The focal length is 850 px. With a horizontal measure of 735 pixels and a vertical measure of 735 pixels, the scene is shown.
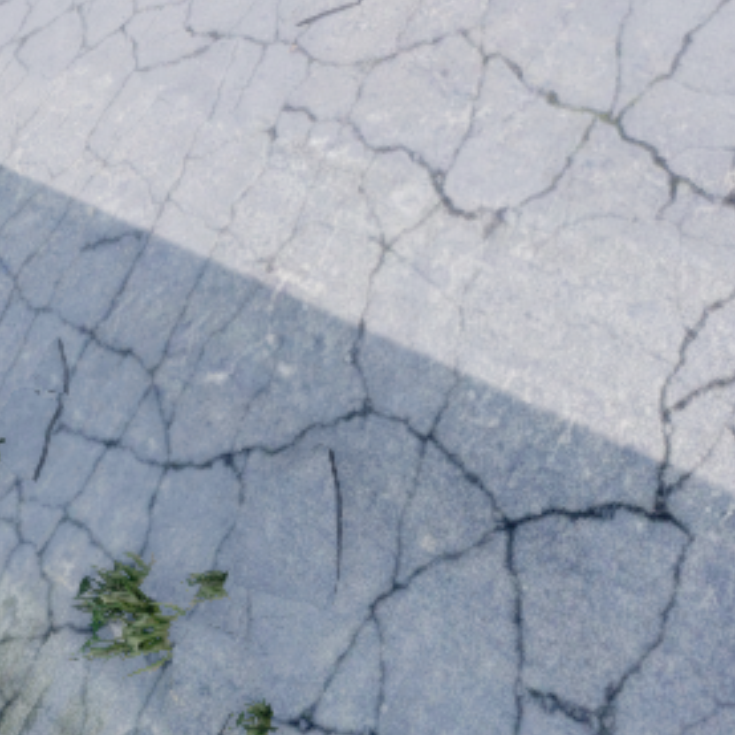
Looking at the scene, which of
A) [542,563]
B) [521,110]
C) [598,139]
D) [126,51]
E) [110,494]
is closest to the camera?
[542,563]

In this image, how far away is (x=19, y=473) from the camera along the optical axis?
18.6 feet

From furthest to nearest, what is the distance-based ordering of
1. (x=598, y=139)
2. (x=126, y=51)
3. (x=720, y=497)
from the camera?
1. (x=126, y=51)
2. (x=598, y=139)
3. (x=720, y=497)

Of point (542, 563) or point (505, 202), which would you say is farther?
point (505, 202)

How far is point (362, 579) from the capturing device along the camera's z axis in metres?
4.31

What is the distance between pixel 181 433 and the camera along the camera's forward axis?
5162 mm

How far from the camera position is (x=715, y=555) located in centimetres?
353

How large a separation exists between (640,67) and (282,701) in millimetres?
3642

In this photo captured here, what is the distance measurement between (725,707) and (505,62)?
136 inches

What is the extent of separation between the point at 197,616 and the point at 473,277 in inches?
86.9

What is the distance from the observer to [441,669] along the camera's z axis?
3992 mm

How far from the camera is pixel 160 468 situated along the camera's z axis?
16.9 ft

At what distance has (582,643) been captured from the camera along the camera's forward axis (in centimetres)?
371

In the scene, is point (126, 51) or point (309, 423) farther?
point (126, 51)

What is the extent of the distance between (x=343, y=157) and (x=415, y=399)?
1703 millimetres

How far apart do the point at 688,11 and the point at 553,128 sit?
1.00 meters

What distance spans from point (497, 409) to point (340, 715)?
4.91 feet

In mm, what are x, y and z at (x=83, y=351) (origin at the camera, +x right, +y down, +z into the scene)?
(-1802, -161, 5800)

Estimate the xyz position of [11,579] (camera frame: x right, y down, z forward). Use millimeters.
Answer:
(-1994, 1137, 5448)

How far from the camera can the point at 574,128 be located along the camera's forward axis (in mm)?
4440

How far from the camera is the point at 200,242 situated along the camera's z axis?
560 centimetres

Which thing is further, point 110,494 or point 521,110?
point 110,494

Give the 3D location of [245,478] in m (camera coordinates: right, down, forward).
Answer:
(-0.62, 0.54, 4.84)
